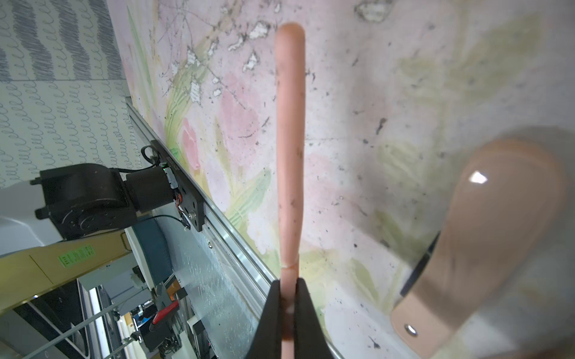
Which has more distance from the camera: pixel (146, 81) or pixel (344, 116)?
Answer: pixel (146, 81)
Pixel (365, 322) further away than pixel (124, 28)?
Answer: no
